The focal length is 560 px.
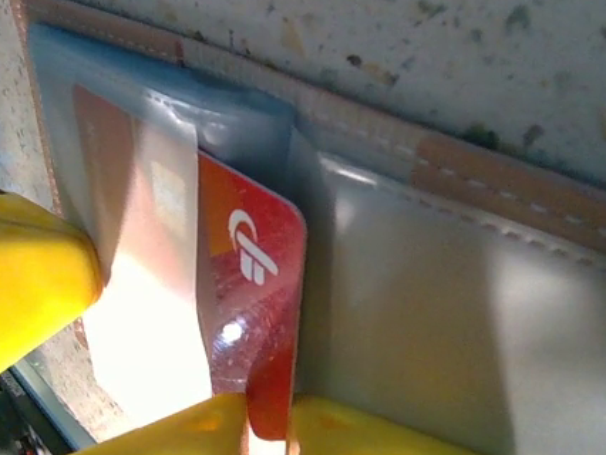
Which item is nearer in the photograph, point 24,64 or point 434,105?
point 434,105

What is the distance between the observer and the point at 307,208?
0.074 m

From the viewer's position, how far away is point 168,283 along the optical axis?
0.098m

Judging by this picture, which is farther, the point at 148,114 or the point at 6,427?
the point at 6,427

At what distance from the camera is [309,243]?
75 millimetres

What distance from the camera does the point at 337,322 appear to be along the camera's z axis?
77mm

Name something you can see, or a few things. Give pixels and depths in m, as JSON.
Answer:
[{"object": "red credit card", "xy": [258, 280], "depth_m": 0.078}]

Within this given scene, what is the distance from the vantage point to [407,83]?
61 millimetres

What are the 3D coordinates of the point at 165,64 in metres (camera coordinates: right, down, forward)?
(-0.022, -0.026, 0.086)

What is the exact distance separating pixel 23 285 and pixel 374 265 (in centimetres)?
7.2

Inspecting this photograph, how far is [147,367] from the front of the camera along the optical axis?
122 mm

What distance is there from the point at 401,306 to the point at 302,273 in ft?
0.042

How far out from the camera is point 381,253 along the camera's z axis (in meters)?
0.067

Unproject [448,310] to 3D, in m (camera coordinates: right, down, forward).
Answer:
(0.016, 0.009, 0.065)

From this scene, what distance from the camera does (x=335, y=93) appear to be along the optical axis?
2.71 inches

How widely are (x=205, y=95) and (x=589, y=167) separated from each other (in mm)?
46

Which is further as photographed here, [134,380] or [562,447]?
[134,380]

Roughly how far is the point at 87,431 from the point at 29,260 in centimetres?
19.4
